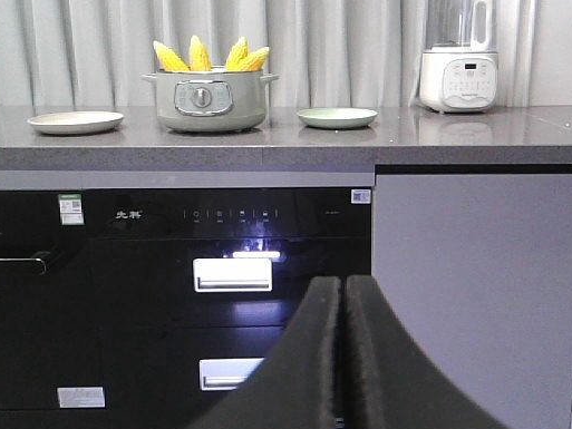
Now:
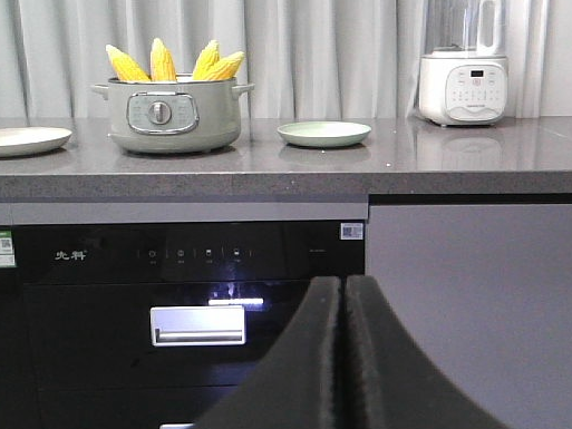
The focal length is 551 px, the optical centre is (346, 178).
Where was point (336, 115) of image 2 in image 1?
[346, 103]
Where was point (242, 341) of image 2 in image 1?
[269, 288]
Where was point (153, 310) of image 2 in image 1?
[195, 261]
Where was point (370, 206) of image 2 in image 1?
[377, 175]
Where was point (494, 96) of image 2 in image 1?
[485, 86]
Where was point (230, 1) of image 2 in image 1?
[253, 3]
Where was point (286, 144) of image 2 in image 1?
[304, 126]
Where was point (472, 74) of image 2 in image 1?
[466, 66]
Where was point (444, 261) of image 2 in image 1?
[438, 222]
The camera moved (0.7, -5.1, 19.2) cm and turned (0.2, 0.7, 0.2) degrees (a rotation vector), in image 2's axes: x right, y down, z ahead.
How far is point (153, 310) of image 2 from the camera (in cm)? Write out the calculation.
Same point in image 1: (195, 261)
Lens distortion: small
Without the rotation = (195, 261) rotated by (-0.2, -0.7, -0.2) degrees = (188, 264)
Disparity in y = 264 − 310 = -46 px
Pixels from centre = 264 − 178 = 86 px
Depth = (focal length × move down − pixels from centre × move ahead) / disparity = (551 × (-5.1) − 86 × 19.2) / (-46) = (-2810.1 − 1651.2) / (-46) = -4461.3 / (-46) = 97.0 cm
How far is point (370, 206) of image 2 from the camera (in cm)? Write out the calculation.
Same point in image 1: (377, 175)
Lens distortion: small
Without the rotation = (377, 175) rotated by (-0.2, -0.7, -0.2) degrees = (370, 177)
Disparity in y = 177 − 206 = -29 px
Pixels from centre = 177 − 178 = -1 px
Depth = (focal length × move down − pixels from centre × move ahead) / disparity = (551 × (-5.1) − (-1) × 19.2) / (-29) = (-2810.1 − (-19.2)) / (-29) = -2790.9 / (-29) = 96.2 cm
